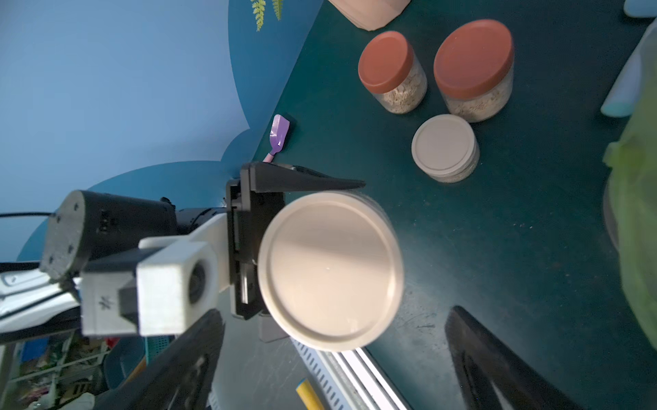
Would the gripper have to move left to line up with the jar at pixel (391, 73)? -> No
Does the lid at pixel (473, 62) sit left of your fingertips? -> No
